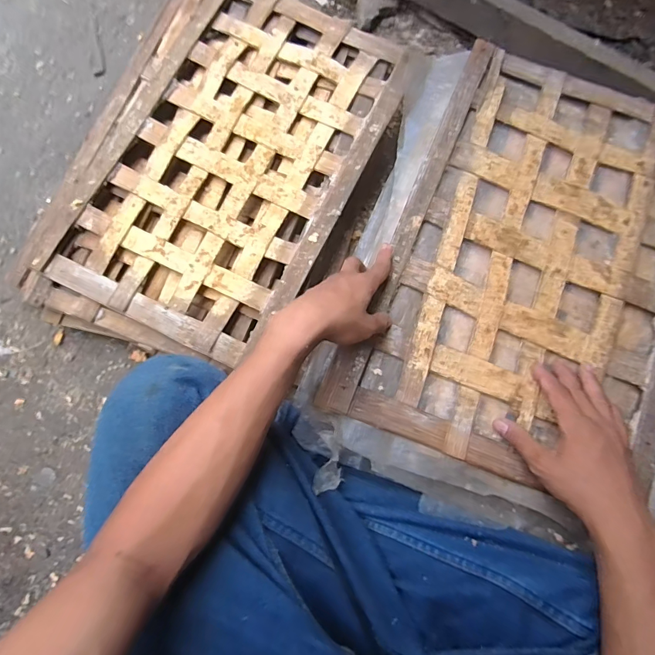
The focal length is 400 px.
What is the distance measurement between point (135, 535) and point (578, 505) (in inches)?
14.91

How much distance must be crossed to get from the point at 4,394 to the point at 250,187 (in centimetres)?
44.6

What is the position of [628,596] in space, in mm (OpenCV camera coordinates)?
(228, 208, 344)

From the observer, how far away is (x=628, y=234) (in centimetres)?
54.4

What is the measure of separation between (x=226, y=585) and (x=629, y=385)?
48.3cm

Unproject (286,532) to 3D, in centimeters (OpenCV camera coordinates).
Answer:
(-4.2, 19.1, 37.6)

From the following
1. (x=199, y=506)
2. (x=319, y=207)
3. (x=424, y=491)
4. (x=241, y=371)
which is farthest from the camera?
(x=319, y=207)

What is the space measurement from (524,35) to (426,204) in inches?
14.99

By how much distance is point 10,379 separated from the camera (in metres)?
0.523

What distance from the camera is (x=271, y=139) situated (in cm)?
56.0

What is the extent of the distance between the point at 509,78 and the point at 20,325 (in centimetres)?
77.4

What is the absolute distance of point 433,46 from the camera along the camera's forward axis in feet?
2.357

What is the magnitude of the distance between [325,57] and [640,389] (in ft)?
1.941

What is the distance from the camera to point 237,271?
507 millimetres

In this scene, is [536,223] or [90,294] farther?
[536,223]

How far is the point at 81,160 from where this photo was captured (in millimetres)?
534

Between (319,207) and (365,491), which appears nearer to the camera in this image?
(365,491)

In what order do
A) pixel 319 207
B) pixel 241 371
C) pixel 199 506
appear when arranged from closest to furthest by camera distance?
pixel 199 506, pixel 241 371, pixel 319 207

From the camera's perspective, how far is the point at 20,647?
20.7 cm

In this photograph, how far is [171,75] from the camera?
559 millimetres

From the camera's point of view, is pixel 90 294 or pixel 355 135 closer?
pixel 90 294

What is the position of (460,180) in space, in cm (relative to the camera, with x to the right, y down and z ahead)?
(15.9, -18.3, 52.7)

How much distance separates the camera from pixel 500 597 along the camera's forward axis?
0.395 meters
